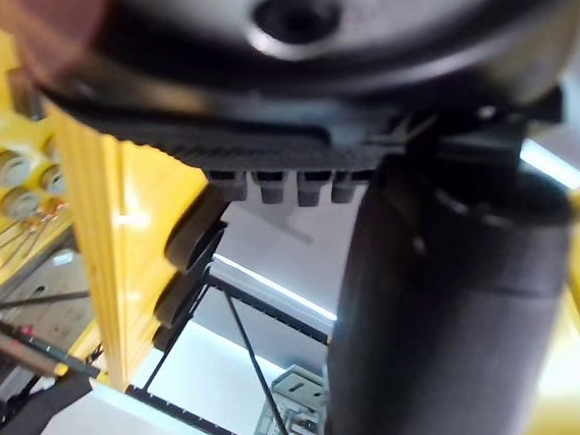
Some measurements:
The 3D distance between the spot at pixel (536, 289) and the spot at pixel (427, 113) comes to thirty-two millimetres.
The distance from the camera to the spot at pixel (536, 289) comes out to forty-two millimetres.
The spot at pixel (330, 122) is at a depth of fifty-four millimetres.
The camera sees the spot at pixel (478, 379) at a depth of forty-six millimetres.
The real-world distance between the spot at pixel (449, 217) and the spot at pixel (353, 311) is approximately twenty-seven millimetres.
The image puts the spot at pixel (353, 311) at a depth of sixty millimetres.
The distance from the camera to the spot at pixel (431, 118) comes out to fifty-three millimetres.
The spot at pixel (449, 217) sits forty-four millimetres from the camera.
